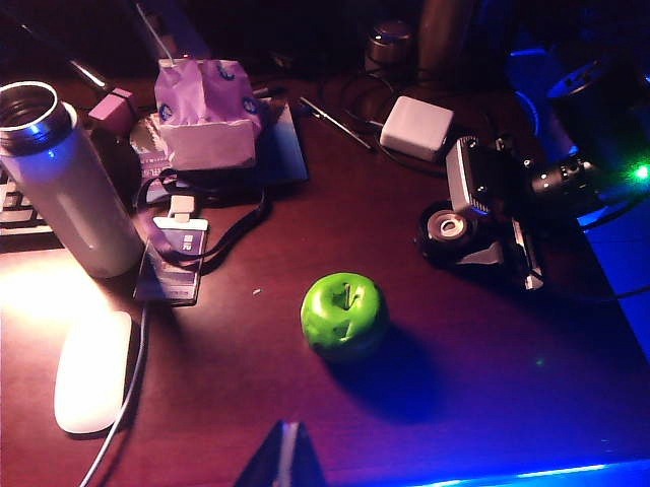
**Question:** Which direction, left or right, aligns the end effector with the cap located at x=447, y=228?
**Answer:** Should be right.

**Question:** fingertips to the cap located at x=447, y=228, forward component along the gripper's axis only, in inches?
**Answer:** Approximately 14.6 inches.

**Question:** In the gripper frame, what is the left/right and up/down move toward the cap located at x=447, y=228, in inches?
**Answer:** It's 5.0 inches right and 5.6 inches down.

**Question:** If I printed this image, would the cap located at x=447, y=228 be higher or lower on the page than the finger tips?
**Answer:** The cap located at x=447, y=228 is higher in the image.

